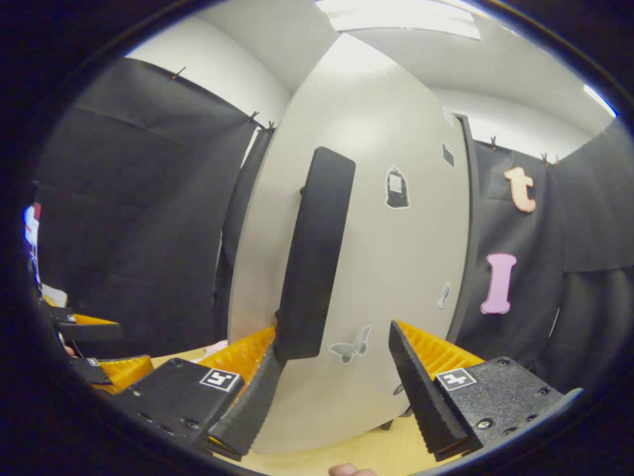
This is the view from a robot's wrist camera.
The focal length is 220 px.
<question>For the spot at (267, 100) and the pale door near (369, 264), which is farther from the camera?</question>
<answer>The spot at (267, 100) is further.</answer>
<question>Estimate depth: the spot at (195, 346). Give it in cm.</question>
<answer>It's about 86.0 cm away.</answer>
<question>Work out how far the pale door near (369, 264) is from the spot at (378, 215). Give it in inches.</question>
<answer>Around 2.0 in, point to point.</answer>
